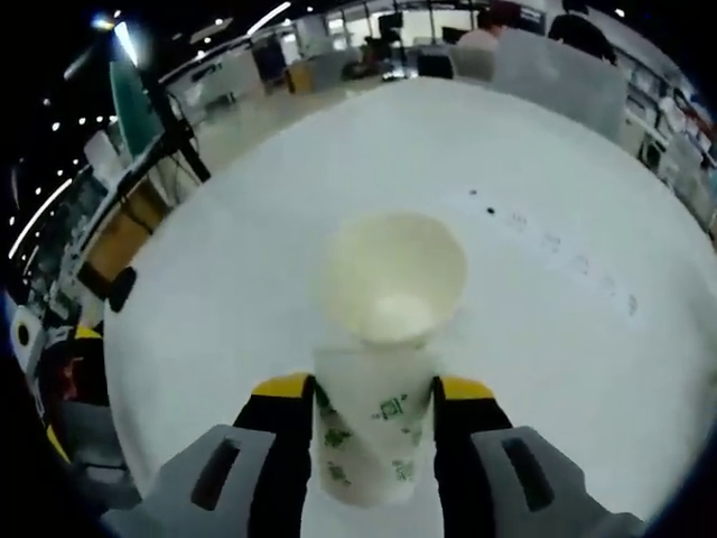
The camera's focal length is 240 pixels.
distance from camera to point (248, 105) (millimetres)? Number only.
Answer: 3931
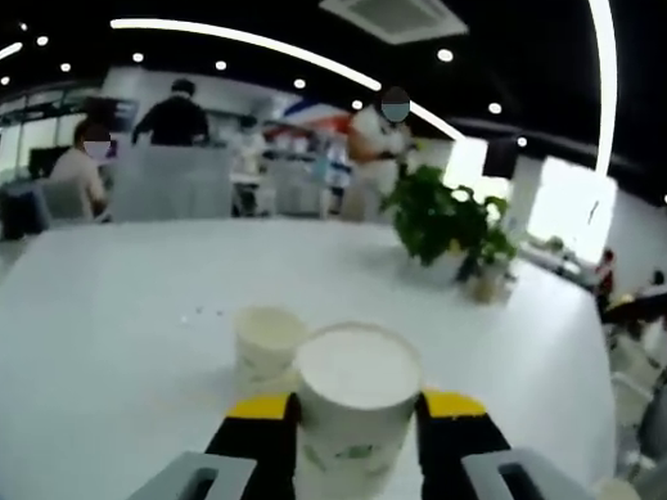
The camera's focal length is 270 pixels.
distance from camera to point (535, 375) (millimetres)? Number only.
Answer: 343
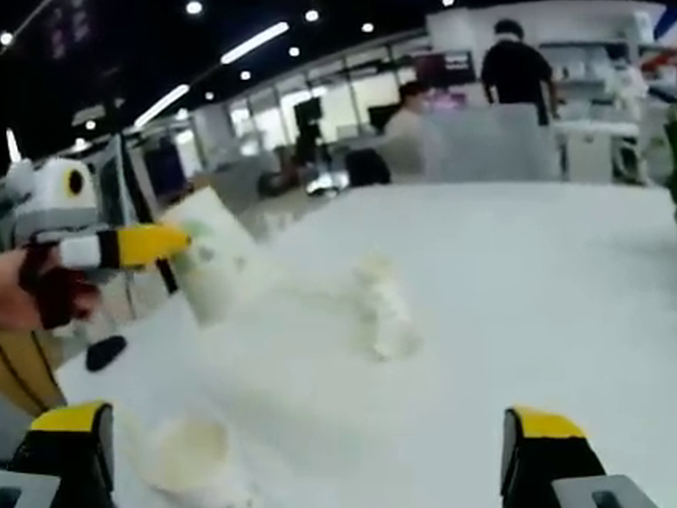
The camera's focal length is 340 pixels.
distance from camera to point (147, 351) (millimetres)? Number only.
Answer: 508
